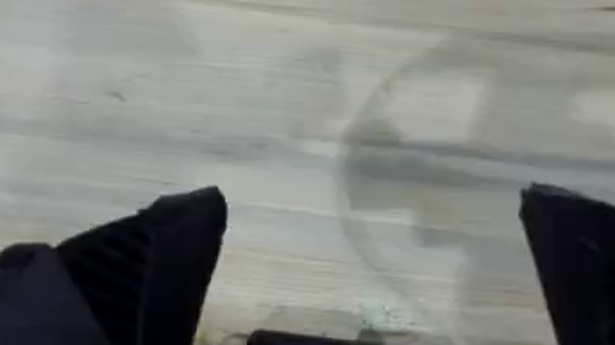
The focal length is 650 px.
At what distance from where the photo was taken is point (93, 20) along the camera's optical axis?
1.636 feet

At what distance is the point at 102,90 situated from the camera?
0.506 metres

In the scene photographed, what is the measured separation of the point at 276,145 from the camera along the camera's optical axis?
497 mm

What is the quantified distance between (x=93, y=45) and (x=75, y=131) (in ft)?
0.218

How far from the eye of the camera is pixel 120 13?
495mm

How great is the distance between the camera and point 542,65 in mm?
463

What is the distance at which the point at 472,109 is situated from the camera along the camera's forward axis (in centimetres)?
47.5

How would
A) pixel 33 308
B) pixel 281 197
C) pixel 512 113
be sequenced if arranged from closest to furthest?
1. pixel 33 308
2. pixel 512 113
3. pixel 281 197

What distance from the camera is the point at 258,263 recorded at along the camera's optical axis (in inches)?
20.20

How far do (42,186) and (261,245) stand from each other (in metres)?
0.175

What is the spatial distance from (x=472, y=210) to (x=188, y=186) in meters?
0.217

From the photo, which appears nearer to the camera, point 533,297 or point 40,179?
point 533,297

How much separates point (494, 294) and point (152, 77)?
30.6 centimetres

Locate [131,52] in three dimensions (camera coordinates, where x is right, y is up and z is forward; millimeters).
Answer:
(-130, 89, 499)

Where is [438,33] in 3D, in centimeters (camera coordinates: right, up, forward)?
(9.6, 10.2, 46.9)

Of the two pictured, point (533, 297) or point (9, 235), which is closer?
point (533, 297)

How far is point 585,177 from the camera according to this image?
472 millimetres

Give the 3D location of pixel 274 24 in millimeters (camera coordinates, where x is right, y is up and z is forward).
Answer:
(-24, 109, 483)

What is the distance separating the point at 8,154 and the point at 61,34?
10.2 cm

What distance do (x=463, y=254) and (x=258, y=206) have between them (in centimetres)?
16.1

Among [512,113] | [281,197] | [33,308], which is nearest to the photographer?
[33,308]

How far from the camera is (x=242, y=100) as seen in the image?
0.495 m

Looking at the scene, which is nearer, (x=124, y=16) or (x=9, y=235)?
(x=124, y=16)
